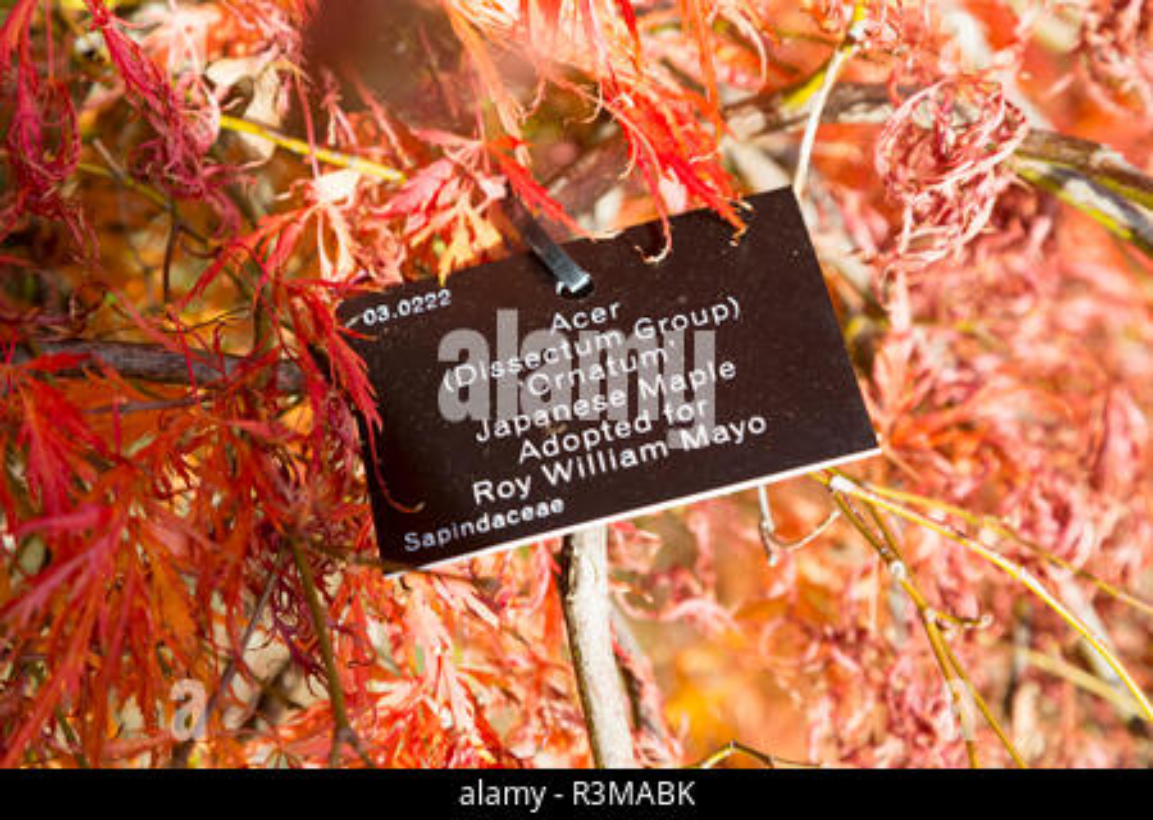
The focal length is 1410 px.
The physical length of the black label tag comes to roughly 8.5cm.
Looking through the camera, the label hanging wire is about 25.1cm away.
In this image, the depth of the black label tag is roughly 24.5cm.
